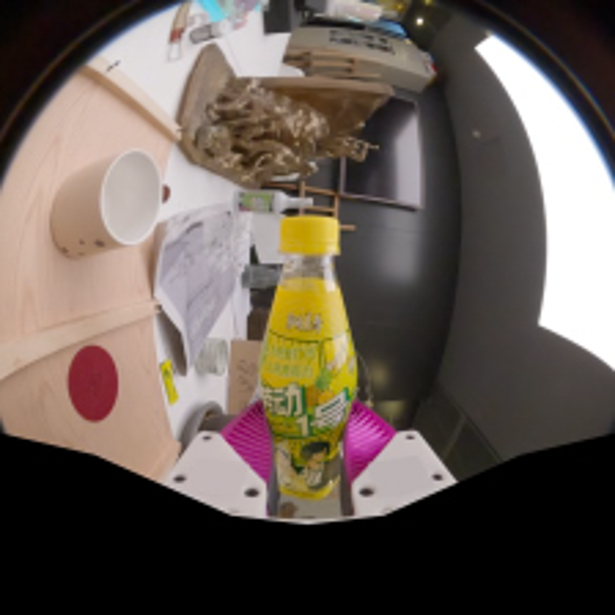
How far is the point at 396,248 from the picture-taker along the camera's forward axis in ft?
7.845

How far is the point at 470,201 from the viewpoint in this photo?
2.098 m

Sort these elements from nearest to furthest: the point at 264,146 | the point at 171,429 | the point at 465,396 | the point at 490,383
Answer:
the point at 171,429, the point at 264,146, the point at 490,383, the point at 465,396

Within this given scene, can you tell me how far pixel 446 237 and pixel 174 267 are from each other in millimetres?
2805

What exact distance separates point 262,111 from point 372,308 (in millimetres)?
2386

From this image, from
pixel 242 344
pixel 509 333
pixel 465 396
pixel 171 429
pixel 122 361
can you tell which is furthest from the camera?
pixel 465 396

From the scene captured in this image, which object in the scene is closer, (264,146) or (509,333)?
(264,146)

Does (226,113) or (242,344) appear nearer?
(226,113)

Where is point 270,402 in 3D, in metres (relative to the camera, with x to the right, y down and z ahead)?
(-0.018, 0.047, 0.111)

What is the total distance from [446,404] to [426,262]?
172.4 centimetres

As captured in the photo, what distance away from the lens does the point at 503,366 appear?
60.20 inches

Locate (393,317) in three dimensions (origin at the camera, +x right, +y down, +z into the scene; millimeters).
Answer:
(959, 115, 2562)

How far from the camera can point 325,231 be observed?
100mm

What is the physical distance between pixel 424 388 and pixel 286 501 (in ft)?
8.985

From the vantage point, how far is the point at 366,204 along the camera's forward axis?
90.20 inches

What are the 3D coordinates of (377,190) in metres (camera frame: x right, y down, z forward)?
(0.703, -1.171, 2.157)

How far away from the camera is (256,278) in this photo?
2.714 ft

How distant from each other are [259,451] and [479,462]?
2593 mm

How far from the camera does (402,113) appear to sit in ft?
6.277

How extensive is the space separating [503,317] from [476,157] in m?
1.820

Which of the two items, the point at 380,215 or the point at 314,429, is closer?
the point at 314,429

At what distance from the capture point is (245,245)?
80.8 centimetres

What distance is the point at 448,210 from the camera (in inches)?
90.10
